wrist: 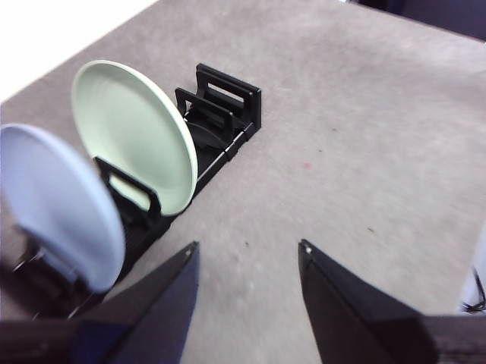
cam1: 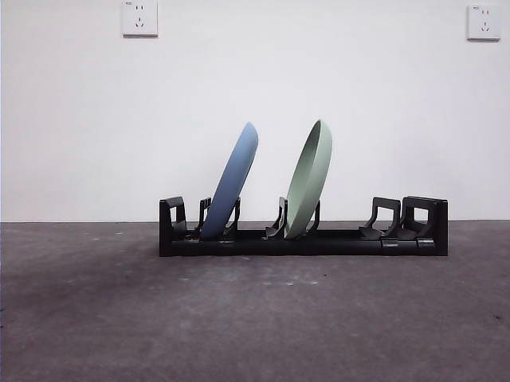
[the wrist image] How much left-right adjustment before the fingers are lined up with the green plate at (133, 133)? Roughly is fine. 149 mm left.
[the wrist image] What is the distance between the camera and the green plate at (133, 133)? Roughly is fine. 444 mm.
